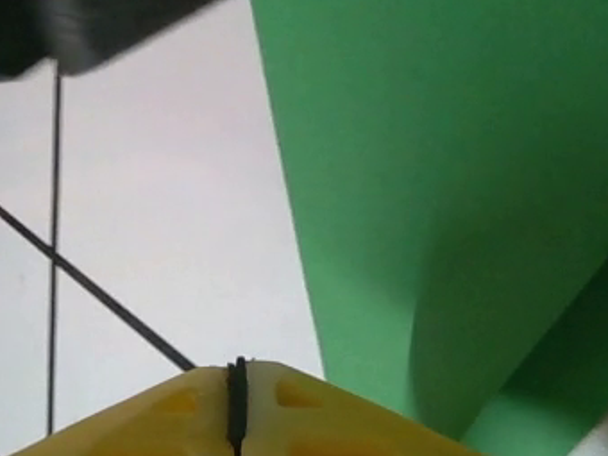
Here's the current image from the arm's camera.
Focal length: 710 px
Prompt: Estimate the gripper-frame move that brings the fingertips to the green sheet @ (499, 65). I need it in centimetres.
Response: 3.4 centimeters to the right; 4.0 centimeters up; 2.0 centimeters forward

